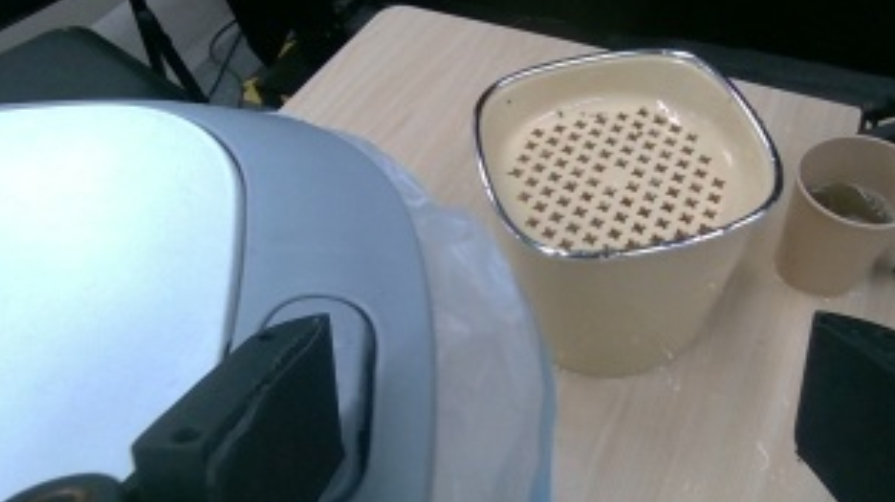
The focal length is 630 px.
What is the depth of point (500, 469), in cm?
15.1
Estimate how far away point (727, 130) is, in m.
0.33
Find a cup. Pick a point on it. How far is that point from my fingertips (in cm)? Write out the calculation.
Where the fingertips would meet: pixel (561, 351), depth ~ 11.4 cm
Cup: pixel (864, 187), depth ~ 39.0 cm
Ahead = object depth - fingertip depth = 39.0 - 11.4 = 27.6 cm
Right of the fingertips ~ 21.5 cm
Down from the fingertips ~ -8.5 cm
Straight-line distance = sqrt(ahead**2 + right**2 + down**2) = sqrt(27.6**2 + 21.5**2 + (-8.5)**2) = 36.0 cm
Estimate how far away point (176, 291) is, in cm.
10.4
